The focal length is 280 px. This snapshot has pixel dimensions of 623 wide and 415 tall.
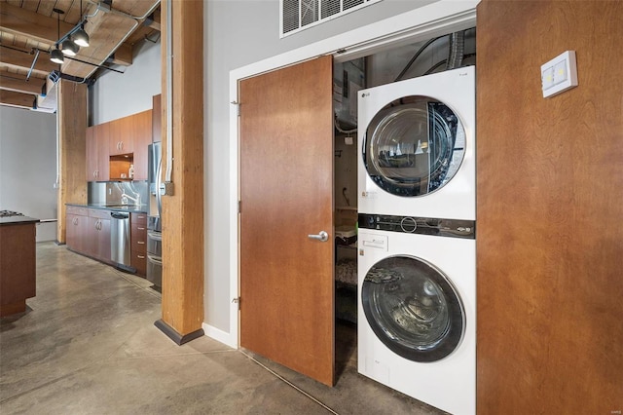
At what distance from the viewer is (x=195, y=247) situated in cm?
233

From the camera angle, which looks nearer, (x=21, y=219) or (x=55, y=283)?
(x=21, y=219)

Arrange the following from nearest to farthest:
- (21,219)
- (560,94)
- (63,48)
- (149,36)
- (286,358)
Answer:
(560,94) < (286,358) < (21,219) < (63,48) < (149,36)

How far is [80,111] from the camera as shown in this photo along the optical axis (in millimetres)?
5781

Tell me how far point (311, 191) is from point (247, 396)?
1292mm

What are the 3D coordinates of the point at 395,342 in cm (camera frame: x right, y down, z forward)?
(49, 78, 161)

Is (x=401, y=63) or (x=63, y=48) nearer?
(x=401, y=63)

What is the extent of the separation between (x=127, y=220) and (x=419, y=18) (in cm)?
419

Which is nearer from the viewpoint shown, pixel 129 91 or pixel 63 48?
pixel 63 48

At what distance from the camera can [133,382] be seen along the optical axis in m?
1.78

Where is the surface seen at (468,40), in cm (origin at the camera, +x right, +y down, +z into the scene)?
(111, -118, 198)

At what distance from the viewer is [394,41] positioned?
1.56m

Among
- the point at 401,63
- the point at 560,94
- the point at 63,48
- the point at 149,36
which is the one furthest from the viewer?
the point at 149,36

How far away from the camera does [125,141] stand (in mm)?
4578

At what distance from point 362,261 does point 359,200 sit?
0.38m

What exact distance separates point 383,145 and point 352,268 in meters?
1.20

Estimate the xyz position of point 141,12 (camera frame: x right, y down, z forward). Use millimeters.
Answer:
(-1918, -2204, 3158)

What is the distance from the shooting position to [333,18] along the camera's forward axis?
1695 mm

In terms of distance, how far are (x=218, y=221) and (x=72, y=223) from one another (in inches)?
185

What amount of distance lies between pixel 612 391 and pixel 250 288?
1858mm

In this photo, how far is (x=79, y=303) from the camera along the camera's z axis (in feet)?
9.78

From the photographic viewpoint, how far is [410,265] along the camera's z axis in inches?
61.6

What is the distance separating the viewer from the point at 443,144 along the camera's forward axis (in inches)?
58.4
